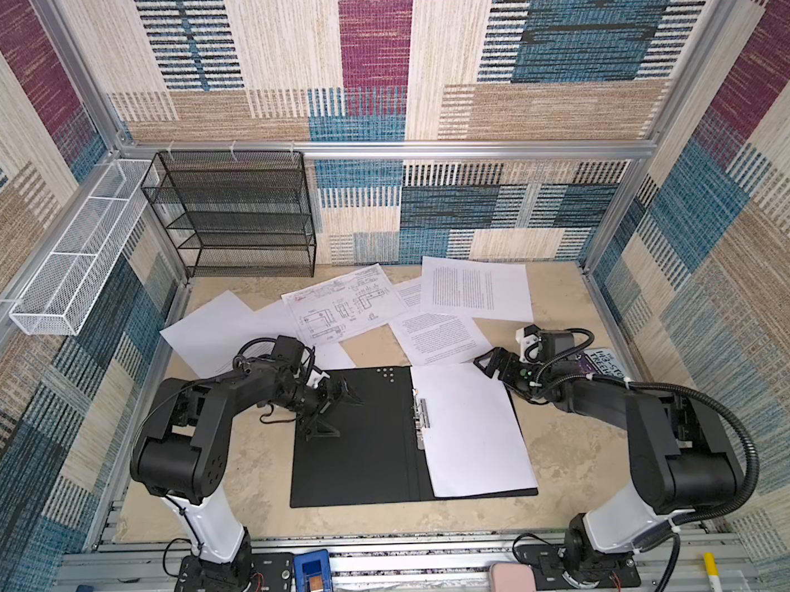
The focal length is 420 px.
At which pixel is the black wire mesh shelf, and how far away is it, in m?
(227, 213), 1.128 m
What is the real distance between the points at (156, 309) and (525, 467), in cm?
98.6
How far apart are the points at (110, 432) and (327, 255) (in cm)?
68.9
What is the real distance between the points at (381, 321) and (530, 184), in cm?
51.5
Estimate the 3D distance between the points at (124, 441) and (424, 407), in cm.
68.6
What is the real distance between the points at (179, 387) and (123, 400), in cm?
57.1
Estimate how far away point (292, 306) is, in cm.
115.9
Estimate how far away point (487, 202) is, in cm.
112.2
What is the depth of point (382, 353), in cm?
105.1
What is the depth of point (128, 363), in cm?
99.7
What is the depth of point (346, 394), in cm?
82.9
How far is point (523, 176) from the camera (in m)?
1.060
